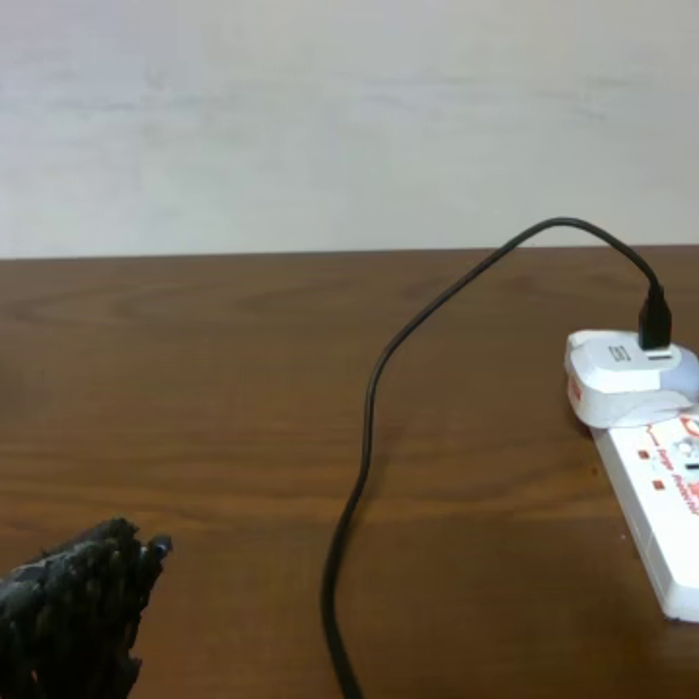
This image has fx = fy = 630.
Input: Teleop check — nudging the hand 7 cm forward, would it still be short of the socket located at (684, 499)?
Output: Yes.
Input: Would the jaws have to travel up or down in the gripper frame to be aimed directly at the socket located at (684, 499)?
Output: down
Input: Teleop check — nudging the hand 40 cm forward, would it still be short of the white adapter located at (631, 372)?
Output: No.
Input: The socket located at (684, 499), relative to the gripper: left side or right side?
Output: right
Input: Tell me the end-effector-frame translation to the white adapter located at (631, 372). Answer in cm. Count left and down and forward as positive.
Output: -9.8, 8.3, 23.1
